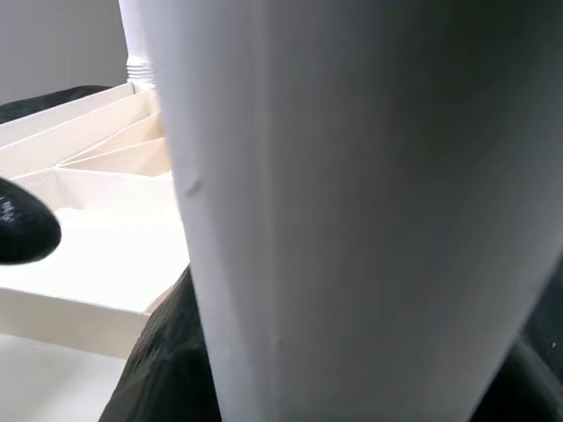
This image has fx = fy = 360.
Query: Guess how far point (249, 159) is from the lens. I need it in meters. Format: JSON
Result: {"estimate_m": 0.050}
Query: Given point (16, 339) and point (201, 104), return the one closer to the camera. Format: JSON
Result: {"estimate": "point (201, 104)"}
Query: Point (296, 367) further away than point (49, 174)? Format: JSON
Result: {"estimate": false}
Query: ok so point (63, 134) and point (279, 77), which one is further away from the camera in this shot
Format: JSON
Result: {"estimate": "point (63, 134)"}
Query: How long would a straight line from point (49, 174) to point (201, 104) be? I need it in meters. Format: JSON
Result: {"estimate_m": 0.293}
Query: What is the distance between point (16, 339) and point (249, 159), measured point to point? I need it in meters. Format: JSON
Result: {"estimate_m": 0.198}
